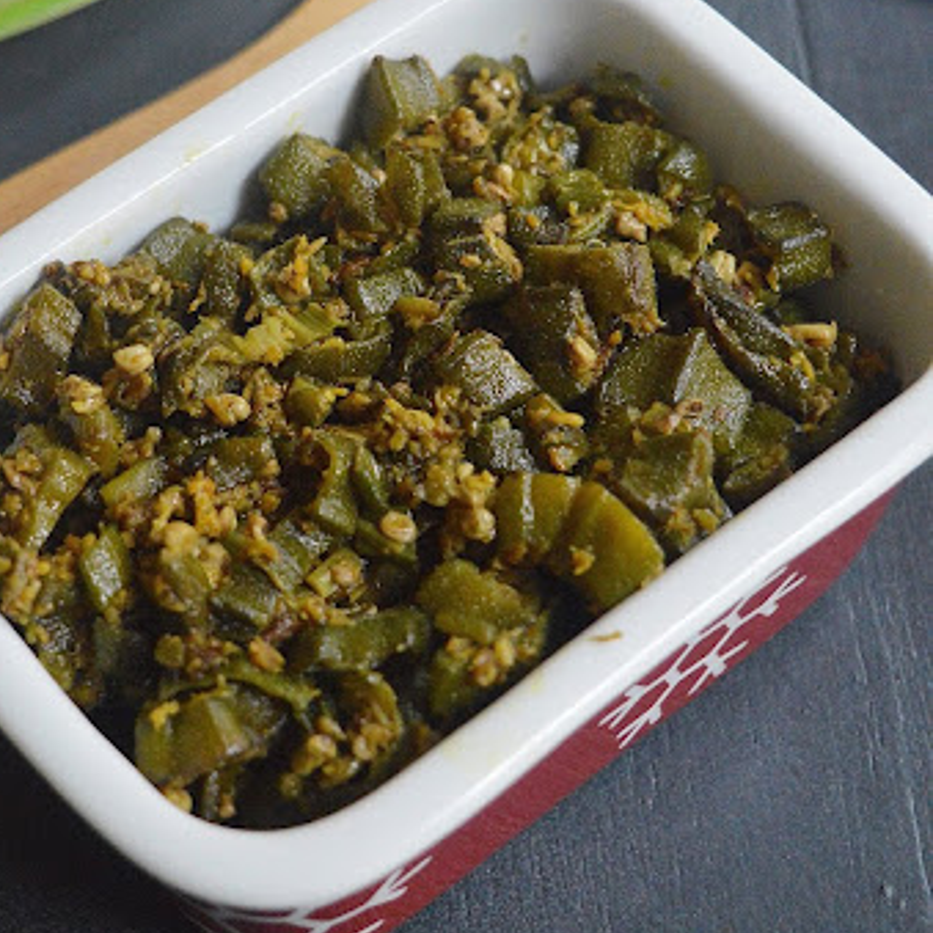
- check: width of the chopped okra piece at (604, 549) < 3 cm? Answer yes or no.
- yes
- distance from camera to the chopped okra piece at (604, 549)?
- 35.6 cm
